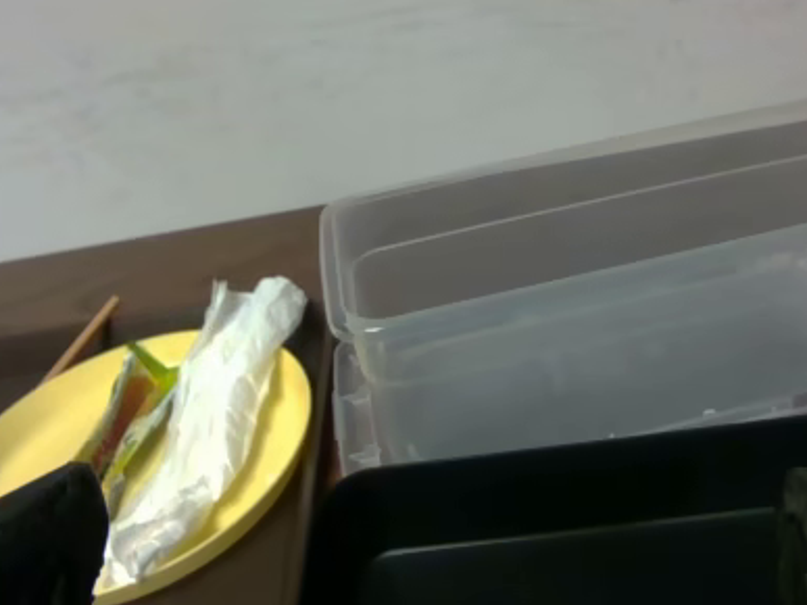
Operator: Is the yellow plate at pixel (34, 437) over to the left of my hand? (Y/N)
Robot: Y
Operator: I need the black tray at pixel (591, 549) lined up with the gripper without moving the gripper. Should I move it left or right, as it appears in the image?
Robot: left
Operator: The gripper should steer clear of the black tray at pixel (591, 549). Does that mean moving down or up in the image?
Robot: up
